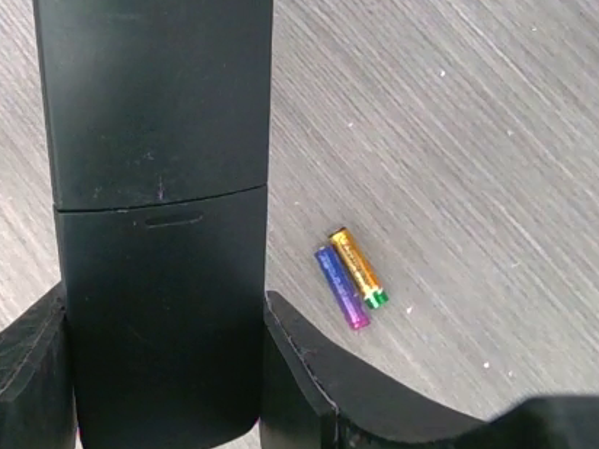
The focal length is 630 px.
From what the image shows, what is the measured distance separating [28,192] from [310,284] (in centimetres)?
16.1

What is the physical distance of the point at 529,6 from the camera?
34.5 centimetres

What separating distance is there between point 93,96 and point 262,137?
3.0 centimetres

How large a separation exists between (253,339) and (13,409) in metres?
0.06

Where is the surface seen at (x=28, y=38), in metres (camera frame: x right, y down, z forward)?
(-0.153, -0.106, 0.335)

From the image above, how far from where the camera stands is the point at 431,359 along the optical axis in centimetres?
32.9

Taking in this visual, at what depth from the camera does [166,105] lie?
0.335ft

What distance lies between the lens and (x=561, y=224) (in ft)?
1.10

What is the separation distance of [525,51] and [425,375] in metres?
0.17

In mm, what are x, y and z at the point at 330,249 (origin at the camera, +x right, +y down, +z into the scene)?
(14, 12, 324)

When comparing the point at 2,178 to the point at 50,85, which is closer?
the point at 50,85

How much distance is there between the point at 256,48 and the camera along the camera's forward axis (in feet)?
0.35

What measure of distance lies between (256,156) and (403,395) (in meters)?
0.05

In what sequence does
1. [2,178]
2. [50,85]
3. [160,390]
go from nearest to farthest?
[50,85] → [160,390] → [2,178]

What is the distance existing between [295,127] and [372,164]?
1.74 inches

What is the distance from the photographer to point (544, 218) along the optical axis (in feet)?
1.10

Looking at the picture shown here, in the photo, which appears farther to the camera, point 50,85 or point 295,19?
point 295,19

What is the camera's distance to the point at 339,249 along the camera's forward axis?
32.3 cm

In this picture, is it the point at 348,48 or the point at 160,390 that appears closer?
the point at 160,390

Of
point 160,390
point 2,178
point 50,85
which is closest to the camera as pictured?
point 50,85

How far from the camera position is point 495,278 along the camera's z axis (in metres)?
0.33

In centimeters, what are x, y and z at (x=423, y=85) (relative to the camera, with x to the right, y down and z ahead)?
(6.2, -7.2, 34.0)

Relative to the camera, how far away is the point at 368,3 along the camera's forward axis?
1.123 feet
